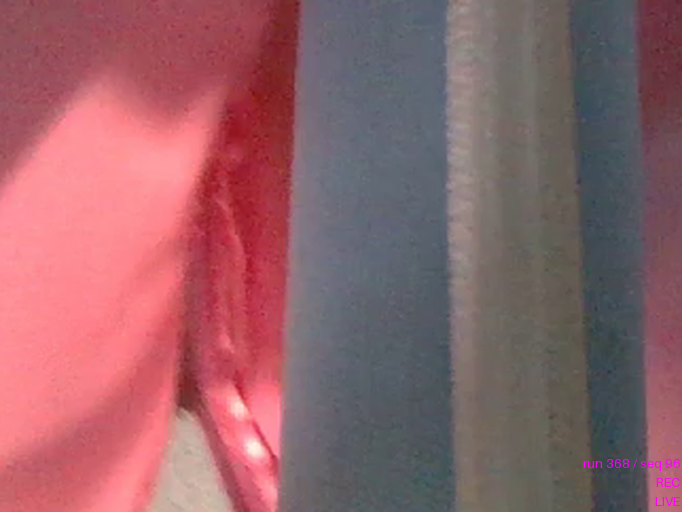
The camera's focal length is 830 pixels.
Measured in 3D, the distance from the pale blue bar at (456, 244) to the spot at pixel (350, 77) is 0.017 metres.
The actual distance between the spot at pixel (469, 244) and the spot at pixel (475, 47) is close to 0.016 metres.
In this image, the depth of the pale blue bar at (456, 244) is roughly 0.061 metres.
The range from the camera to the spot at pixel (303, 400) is 0.063 metres.
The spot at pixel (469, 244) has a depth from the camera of 0.061 metres.
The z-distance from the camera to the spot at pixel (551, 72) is 0.065 metres.
